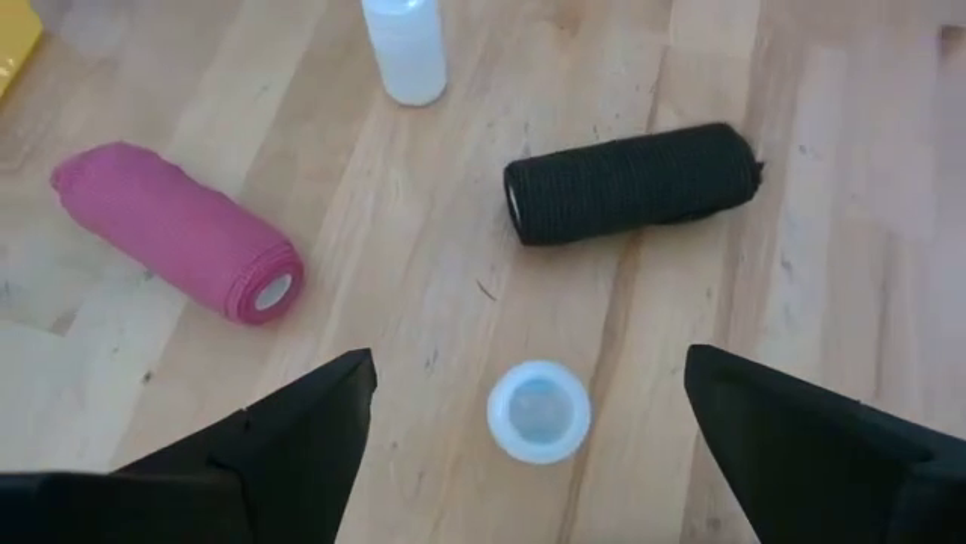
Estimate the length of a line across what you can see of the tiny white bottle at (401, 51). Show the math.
Physical size ≈ 3.0 cm
Edges: (376, 55), (443, 45)
Size in pixels = √((443 − 376)² + (55 − 45)²) = 68 px
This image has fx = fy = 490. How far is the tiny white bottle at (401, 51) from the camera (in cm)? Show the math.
Depth = focal length × physical size / size in pixels = 490 × 3.0 / 68 = 21.6 cm
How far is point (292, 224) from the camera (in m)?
0.229
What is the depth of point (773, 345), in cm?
21.1
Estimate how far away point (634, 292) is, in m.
0.218
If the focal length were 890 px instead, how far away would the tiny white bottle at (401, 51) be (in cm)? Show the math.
Depth = focal length × physical size / size in pixels = 890 × 3.0 / 68 = 39.3 cm
